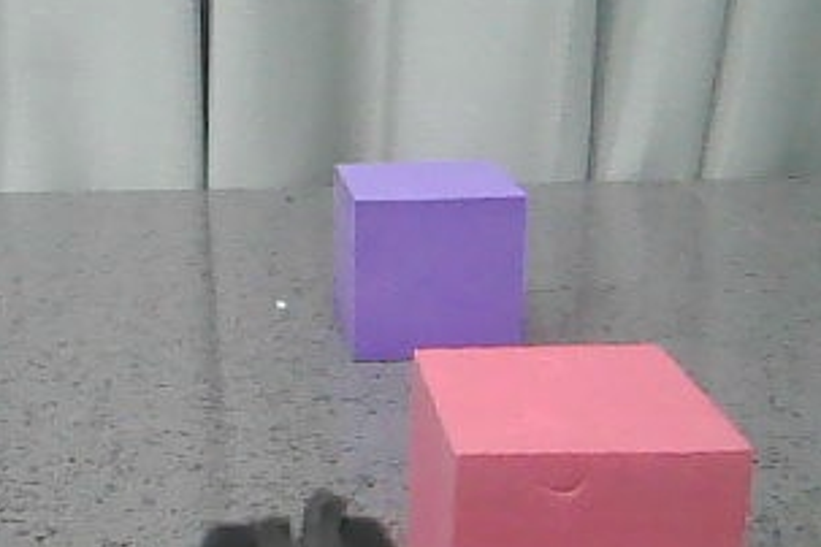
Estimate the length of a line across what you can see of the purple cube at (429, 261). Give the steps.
True size: about 6.6 cm
Endpoints: (337, 261), (524, 261)
Size in pixels = 524 - 337 = 187 px
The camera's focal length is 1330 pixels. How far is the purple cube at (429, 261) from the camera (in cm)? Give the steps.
Depth = focal length * true size / size in pixels = 1330 * 6.6 / 187 = 46.9 cm
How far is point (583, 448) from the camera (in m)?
0.26
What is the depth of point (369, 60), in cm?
71.9
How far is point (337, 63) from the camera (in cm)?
72.1
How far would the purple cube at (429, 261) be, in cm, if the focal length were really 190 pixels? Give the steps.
Depth = focal length * true size / size in pixels = 190 * 6.6 / 187 = 6.7 cm
